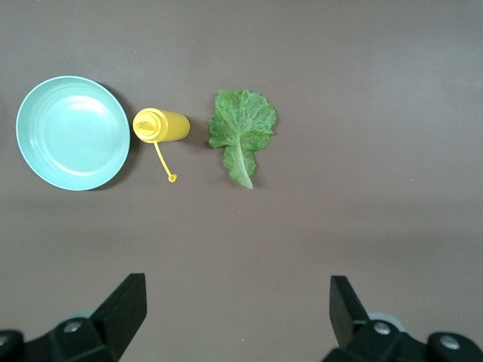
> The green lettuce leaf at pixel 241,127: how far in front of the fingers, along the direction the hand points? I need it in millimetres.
The forward offset of the green lettuce leaf at pixel 241,127 from the gripper's fingertips along the gripper's pointing direction is 391 millimetres.
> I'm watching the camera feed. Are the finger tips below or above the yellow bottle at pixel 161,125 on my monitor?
The finger tips appear below the yellow bottle at pixel 161,125 in the picture.
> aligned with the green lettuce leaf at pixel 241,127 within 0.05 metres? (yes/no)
no
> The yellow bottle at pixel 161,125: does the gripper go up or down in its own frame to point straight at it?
In gripper coordinates, pointing straight at the yellow bottle at pixel 161,125 requires the gripper to move up.
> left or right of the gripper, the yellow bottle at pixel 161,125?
Horizontally, the yellow bottle at pixel 161,125 is offset from the gripper to the left.
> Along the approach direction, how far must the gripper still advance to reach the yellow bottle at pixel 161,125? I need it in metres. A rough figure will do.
Along the gripper's pointing direction, the yellow bottle at pixel 161,125 lies ahead of the fingertips by 0.27 metres.
